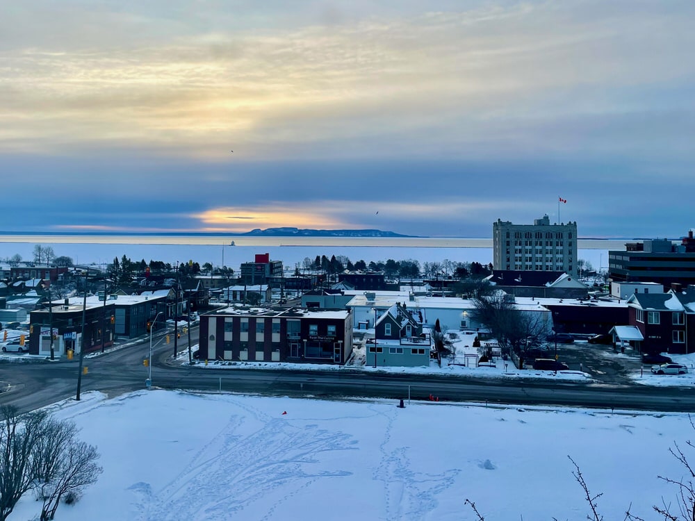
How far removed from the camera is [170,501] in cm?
2138

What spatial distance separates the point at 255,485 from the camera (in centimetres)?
2280

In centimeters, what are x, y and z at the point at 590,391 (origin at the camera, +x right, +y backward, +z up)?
(1928, -3969, -1040)

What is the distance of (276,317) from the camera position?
51.3 meters

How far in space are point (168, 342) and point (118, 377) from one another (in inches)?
616

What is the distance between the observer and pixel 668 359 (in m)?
48.9

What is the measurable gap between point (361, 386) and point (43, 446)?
24.7 metres

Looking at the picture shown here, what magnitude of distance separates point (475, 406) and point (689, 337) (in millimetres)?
32437

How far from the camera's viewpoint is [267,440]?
2825cm

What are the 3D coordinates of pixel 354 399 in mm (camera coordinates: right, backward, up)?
(486, -36812, -10257)

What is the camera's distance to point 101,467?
23.0 meters

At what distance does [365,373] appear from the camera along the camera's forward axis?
150 ft

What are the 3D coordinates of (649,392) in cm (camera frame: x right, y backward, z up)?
(2378, -3938, -1037)

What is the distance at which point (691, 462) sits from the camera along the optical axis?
25.2 metres

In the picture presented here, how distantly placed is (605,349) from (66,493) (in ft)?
184

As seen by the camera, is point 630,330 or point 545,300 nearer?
point 630,330

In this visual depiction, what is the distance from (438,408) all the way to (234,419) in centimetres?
1363

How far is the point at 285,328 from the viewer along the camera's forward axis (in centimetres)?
5100

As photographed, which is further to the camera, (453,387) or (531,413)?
(453,387)

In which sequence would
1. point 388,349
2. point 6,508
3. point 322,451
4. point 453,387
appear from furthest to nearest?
point 388,349 → point 453,387 → point 322,451 → point 6,508

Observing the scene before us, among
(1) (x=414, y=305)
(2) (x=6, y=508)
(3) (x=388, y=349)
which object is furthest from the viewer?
(1) (x=414, y=305)

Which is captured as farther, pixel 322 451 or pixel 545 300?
pixel 545 300

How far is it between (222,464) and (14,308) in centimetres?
6933
